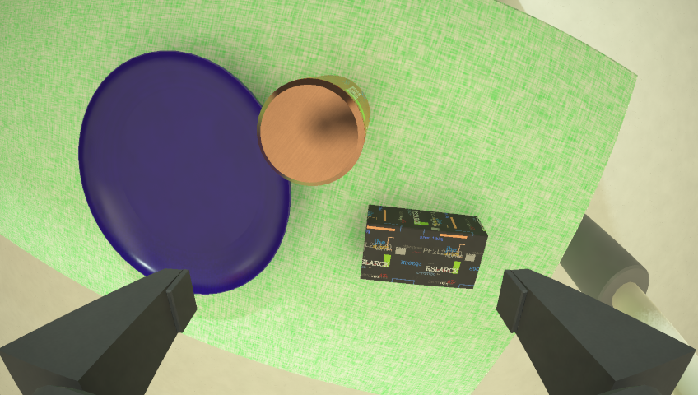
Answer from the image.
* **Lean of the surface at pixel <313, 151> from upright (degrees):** 90
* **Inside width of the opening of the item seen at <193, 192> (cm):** 27.1
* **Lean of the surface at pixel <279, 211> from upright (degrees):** 54
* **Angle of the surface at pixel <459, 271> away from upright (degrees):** 90
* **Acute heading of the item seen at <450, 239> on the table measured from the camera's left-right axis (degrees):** 5
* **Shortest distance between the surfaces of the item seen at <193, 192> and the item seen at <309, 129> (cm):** 0.9
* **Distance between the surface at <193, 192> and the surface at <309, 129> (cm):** 21.1
